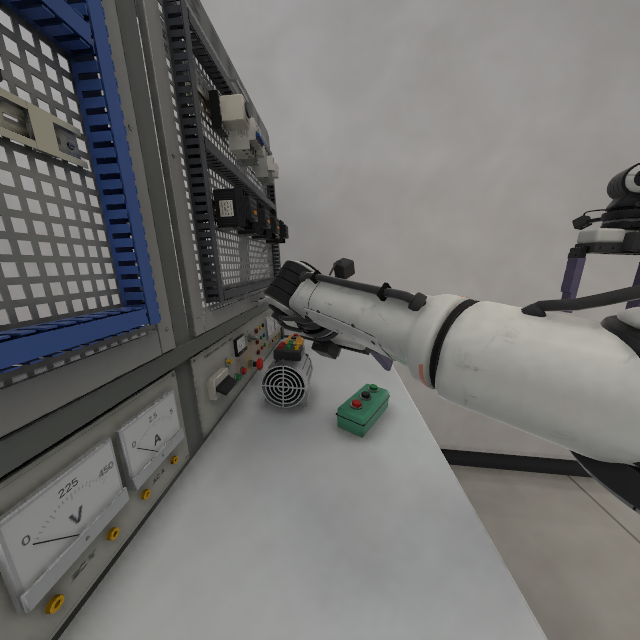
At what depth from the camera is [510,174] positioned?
115.5cm

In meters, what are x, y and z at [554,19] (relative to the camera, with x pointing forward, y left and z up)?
(1.024, -0.965, 1.236)

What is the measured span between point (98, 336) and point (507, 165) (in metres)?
1.587

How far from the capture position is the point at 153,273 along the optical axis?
34.3 cm

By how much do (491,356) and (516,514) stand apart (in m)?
1.670

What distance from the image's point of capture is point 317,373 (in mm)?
817

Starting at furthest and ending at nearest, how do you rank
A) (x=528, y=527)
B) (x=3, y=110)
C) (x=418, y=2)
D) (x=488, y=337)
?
1. (x=528, y=527)
2. (x=418, y=2)
3. (x=3, y=110)
4. (x=488, y=337)

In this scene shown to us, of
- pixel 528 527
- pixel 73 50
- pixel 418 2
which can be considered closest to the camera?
pixel 73 50

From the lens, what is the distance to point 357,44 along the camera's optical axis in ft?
3.601

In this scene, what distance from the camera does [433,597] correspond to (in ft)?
0.891

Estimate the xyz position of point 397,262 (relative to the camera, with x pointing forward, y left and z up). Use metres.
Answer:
(1.281, -0.399, 0.296)

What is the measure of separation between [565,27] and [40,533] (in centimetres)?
203.7

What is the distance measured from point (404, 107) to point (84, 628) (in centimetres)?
166.5

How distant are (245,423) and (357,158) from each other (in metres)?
1.241

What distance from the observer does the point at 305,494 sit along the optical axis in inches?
15.25

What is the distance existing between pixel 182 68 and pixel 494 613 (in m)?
0.829

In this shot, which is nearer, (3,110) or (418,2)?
(3,110)

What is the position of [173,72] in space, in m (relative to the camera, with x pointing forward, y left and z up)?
(0.401, 0.236, 0.399)

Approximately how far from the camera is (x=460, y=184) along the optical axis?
118.1cm

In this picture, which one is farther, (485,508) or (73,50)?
(485,508)

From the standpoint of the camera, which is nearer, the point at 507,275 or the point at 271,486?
the point at 271,486

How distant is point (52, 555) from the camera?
8.61 inches

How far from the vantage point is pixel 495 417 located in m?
0.129
